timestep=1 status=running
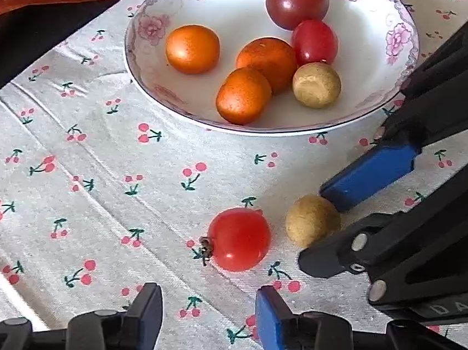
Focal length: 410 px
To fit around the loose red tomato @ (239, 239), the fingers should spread 0.028 m.
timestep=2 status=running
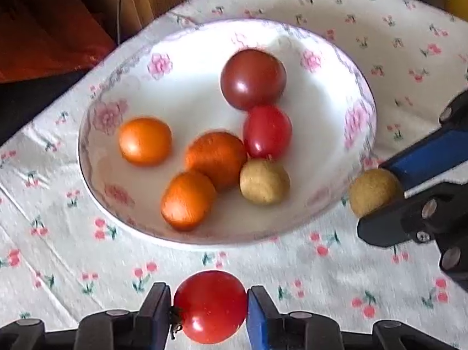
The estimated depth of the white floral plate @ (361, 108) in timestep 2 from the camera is 0.219 m.
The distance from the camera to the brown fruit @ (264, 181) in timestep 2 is 0.205 m.
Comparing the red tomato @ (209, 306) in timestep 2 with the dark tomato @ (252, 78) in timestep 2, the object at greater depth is the dark tomato.
